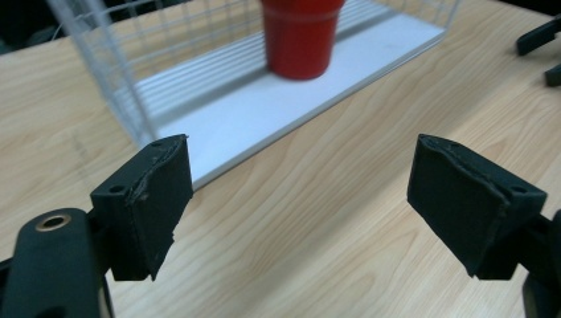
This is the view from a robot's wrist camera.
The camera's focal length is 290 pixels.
[request] Estimate depth: the red cup at (301, 37).
(1) 7.3 inches (2) 10.5 inches
[reply] 2
[request] Estimate depth: point (496, 190).
(1) 1.8 inches (2) 1.2 inches (3) 2.8 inches
[reply] 3
[request] Estimate depth: point (445, 82).
(1) 13.0 inches (2) 5.9 inches
[reply] 1
[request] Estimate depth: point (94, 85).
(1) 23.3 inches (2) 41.9 inches (3) 12.9 inches
[reply] 3
